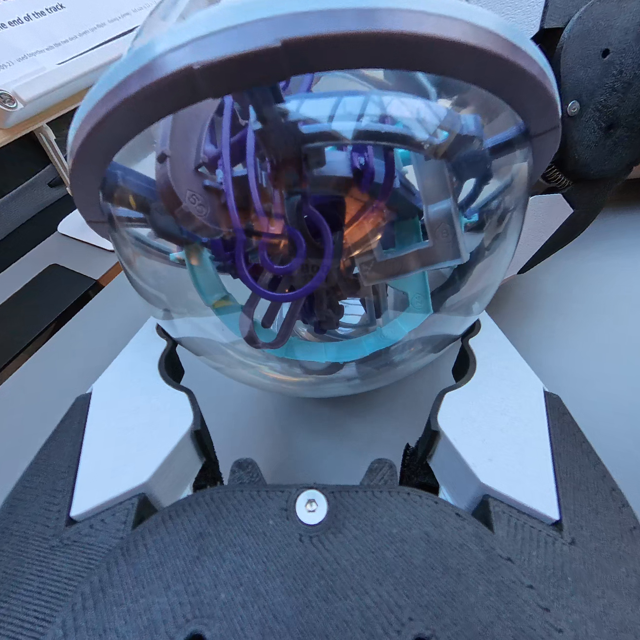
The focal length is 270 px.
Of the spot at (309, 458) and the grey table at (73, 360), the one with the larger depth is the grey table at (73, 360).
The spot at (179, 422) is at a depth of seventy millimetres.
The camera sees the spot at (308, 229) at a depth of sixty-seven millimetres.
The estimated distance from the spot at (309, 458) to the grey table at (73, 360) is two hundred twenty-seven millimetres.
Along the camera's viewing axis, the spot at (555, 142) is seventy millimetres out.
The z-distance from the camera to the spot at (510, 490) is fifty-six millimetres.
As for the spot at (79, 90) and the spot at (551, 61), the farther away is the spot at (79, 90).
